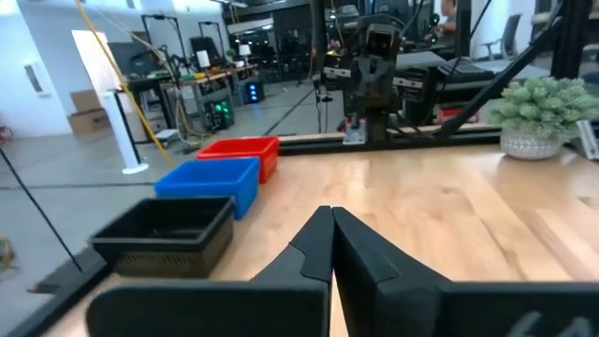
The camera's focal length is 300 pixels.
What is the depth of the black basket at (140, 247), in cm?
36.4
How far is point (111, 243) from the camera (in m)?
0.353
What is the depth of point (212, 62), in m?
4.692
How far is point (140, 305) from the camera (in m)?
0.036
